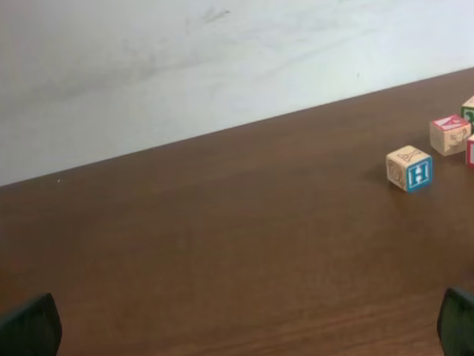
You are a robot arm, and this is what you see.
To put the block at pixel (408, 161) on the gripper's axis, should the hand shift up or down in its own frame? down
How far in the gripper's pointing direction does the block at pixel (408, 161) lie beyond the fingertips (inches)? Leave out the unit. 10.6
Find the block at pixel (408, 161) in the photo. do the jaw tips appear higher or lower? lower
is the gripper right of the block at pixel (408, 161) no
